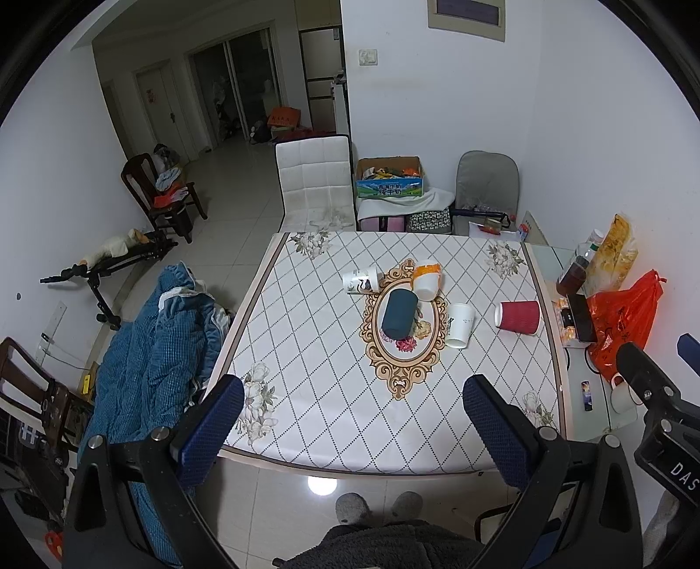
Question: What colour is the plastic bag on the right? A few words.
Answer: Bright orange-red

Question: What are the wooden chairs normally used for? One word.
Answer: Sitting

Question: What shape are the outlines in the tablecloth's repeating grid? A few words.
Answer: Diamond shapes

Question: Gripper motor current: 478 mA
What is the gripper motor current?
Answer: The gripper motor current is 478 mA.

Question: will need to grip the dark blue cup @ (x=397, y=314), how wide is it
Answer: 7 cm

